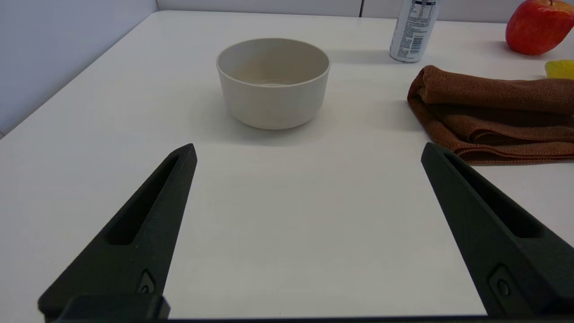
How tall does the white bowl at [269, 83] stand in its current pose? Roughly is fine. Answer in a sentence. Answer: The white bowl at [269, 83] stands 0.06 m high.
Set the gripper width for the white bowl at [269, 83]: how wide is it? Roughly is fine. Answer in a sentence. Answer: Width-wise, the white bowl at [269, 83] comes in at 0.10 m.
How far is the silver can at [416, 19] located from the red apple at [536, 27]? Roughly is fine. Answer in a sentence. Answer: Taking depth into account, the silver can at [416, 19] and the red apple at [536, 27] are 0.20 m apart.
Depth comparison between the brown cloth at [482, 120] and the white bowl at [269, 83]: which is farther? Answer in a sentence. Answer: Comparing the white bowl at [269, 83] and the brown cloth at [482, 120], the more distant object is the white bowl.
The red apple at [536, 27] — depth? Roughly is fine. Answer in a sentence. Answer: In this image, the depth of the red apple at [536, 27] is roughly 0.43 m.
